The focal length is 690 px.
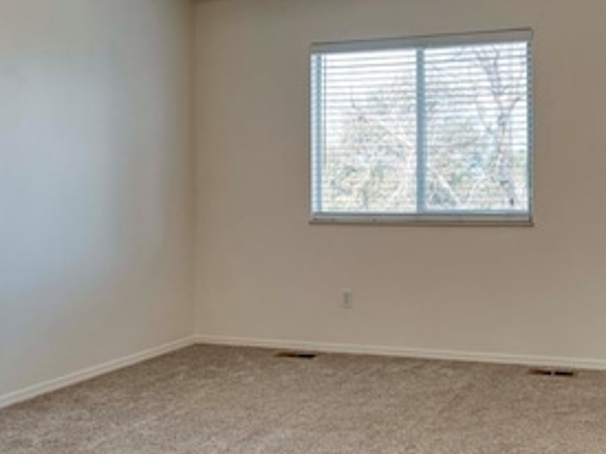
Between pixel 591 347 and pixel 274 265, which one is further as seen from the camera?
pixel 274 265

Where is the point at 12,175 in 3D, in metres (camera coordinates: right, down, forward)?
(-1.47, -0.28, 3.97)

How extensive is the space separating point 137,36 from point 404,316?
2540 mm

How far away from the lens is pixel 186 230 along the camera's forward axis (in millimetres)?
5239

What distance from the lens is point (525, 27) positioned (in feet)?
13.5

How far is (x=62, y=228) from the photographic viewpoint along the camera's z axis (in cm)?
428

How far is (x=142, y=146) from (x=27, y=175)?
91cm

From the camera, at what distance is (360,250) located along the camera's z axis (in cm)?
472

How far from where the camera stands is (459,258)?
4389 millimetres

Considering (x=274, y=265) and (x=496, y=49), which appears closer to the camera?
(x=496, y=49)

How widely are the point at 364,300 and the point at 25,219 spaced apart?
6.75 ft

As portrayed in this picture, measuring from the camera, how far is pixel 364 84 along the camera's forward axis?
468cm

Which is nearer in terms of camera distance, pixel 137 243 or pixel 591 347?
pixel 591 347

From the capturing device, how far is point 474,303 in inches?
171

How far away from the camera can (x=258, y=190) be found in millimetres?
5059

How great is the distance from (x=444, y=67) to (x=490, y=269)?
1357 millimetres

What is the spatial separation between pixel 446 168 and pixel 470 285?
0.78 metres

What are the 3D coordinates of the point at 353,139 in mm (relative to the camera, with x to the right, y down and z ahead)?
(364, -602, 4745)

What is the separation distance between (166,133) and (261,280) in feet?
4.00

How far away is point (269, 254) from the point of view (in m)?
5.04

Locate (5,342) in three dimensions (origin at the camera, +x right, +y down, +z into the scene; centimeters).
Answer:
(-148, 58, 397)
